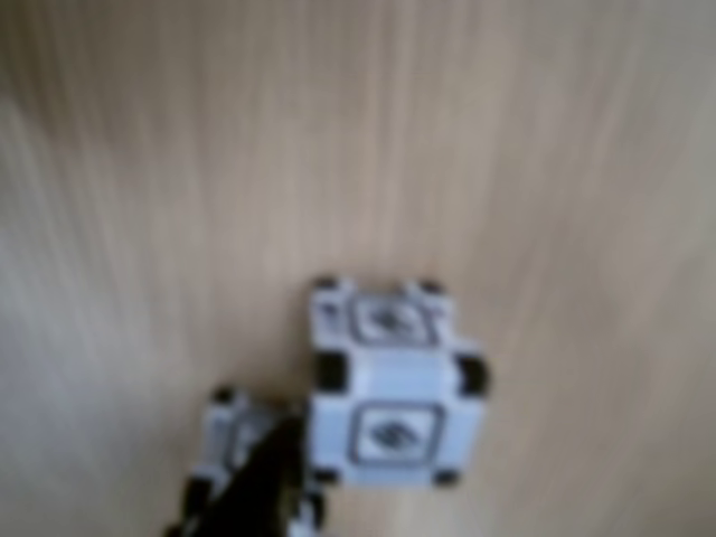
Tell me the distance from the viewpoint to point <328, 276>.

14.4 centimetres

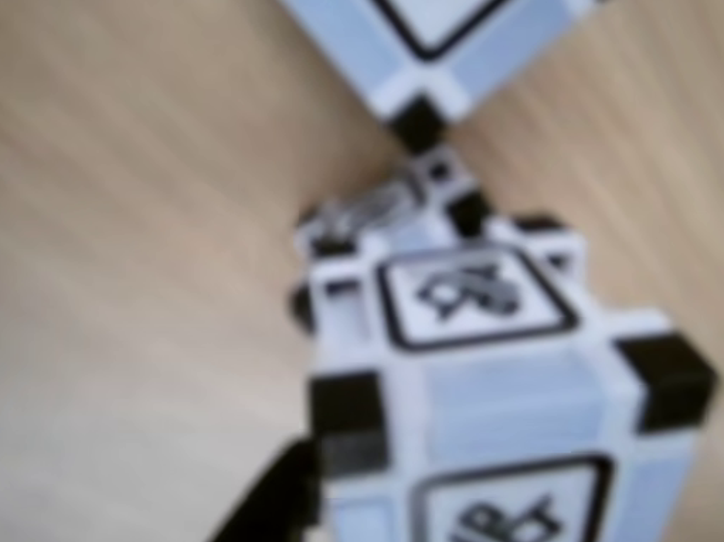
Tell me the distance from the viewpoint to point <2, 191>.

16.6 centimetres

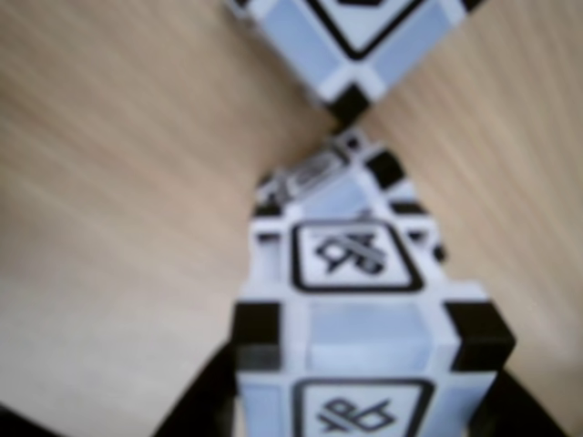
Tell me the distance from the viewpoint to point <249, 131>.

15.7 centimetres

